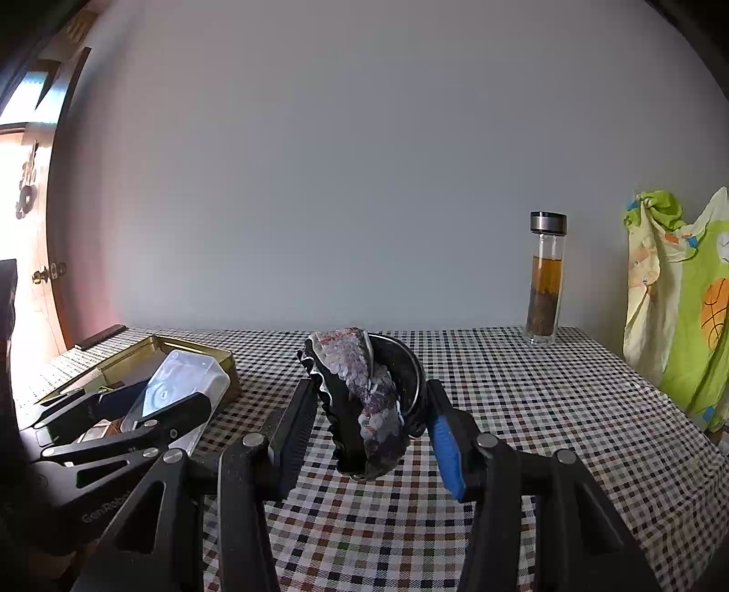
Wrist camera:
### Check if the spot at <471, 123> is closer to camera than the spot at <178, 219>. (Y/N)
Y

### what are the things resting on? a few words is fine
a table with a checkered cloth

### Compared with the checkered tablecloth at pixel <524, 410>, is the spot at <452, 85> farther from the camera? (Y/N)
Y

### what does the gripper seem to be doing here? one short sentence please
it's holding up a dark item with a ruffled edge and a floral patterned part above the table.

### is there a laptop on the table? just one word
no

